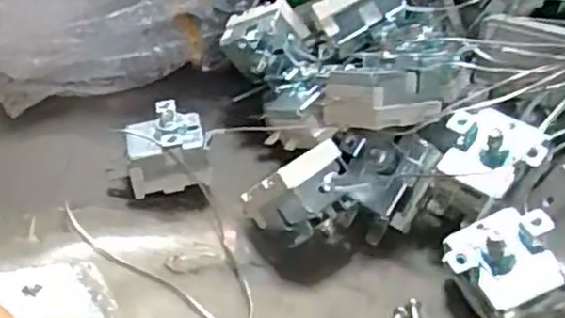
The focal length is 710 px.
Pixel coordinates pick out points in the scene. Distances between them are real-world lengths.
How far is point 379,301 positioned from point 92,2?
215 mm

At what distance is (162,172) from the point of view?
30.6 cm

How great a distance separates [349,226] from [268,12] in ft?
0.365

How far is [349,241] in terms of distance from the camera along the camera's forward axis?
0.303 m

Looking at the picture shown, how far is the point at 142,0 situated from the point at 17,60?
0.075 m

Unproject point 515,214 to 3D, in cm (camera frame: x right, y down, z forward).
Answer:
(8.1, 1.9, 26.7)

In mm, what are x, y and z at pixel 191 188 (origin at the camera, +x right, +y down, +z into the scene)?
(-40, 13, 314)

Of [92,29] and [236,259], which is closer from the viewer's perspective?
[236,259]

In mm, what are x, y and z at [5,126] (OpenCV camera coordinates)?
(-141, -17, 346)

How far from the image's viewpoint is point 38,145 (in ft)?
1.101

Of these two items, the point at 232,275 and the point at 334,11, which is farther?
the point at 334,11

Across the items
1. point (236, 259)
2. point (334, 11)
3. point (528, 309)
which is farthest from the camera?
point (334, 11)

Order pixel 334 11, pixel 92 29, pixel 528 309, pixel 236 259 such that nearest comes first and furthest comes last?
pixel 528 309
pixel 236 259
pixel 334 11
pixel 92 29

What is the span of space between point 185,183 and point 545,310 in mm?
147

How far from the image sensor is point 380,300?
0.273 metres

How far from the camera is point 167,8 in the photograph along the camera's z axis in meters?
0.387

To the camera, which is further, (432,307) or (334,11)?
(334,11)

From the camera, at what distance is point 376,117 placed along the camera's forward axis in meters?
0.280

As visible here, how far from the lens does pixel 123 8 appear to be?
377 mm

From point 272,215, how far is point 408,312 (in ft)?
0.204

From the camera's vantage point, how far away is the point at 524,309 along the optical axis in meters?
0.254

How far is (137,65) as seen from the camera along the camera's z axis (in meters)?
0.390

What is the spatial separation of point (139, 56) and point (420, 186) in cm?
17.6
